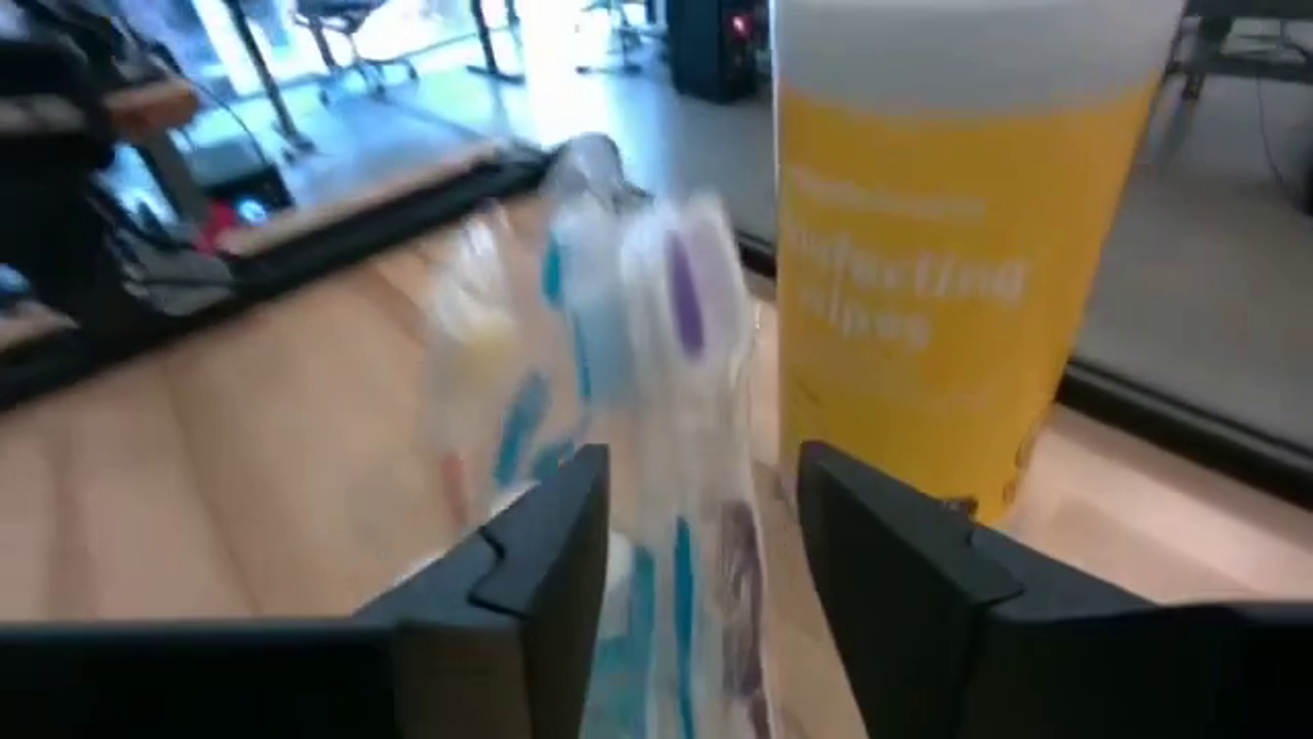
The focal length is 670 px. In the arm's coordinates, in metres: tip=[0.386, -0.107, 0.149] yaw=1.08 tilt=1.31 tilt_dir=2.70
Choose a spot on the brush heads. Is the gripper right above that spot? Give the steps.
Brush heads: at (655, 391)
Spot straight below the gripper: below the image
Offset right in the image ≈ -0.012 m
Offset up in the image ≈ 0.037 m
Image right, in the arm's axes = (cos(yaw), sin(yaw)) = (cos(1.08), sin(1.08)) = (0.471, 0.882)
Image up, in the arm's axes = (-sin(yaw), cos(yaw)) = (-0.882, 0.471)
Move = offset right × image right + offset up × image up = -0.012 × (0.471, 0.882) + 0.037 × (-0.882, 0.471) = (-0.038, 0.007) m
Goal = tip + move = (0.386, -0.107) + (-0.038, 0.007) = (0.348, -0.100) m
Length of the move = √((-0.038)² + 0.007²) = 0.039 m
Lined up (within 0.02 m)? 0.039 ≥ 0.02, so no
